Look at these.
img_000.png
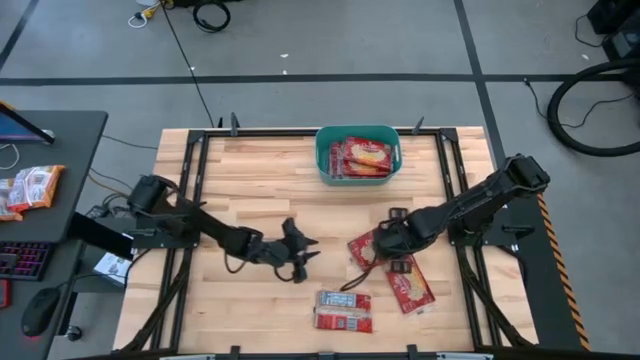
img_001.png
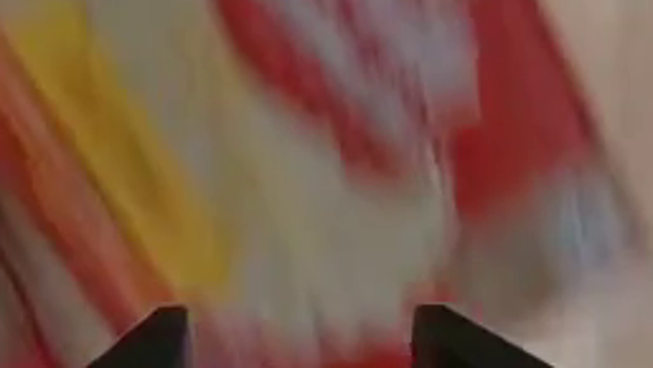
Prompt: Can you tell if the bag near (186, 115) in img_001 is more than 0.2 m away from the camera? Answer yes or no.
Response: no

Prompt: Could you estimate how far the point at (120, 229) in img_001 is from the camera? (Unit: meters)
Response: 0.148 m

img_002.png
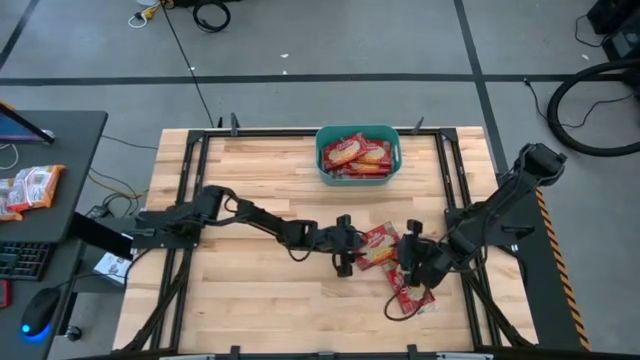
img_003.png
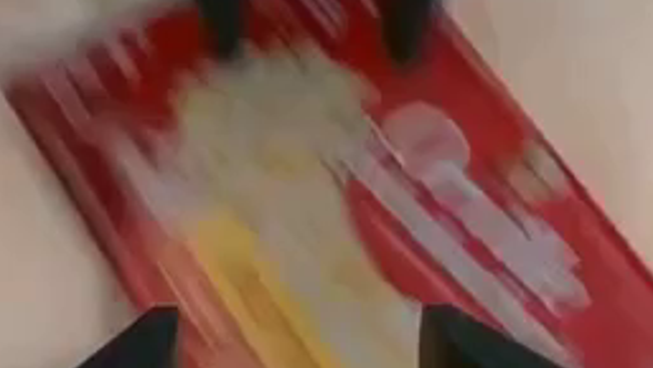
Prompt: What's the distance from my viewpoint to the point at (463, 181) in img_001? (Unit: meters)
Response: 0.165 m

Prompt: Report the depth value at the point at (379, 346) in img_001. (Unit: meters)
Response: 0.168 m

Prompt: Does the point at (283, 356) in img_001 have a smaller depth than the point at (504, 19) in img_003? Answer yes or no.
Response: yes

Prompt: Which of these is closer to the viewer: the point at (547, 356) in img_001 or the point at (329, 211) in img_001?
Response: the point at (329, 211) in img_001

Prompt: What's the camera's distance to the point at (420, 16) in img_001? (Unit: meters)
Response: 0.154 m

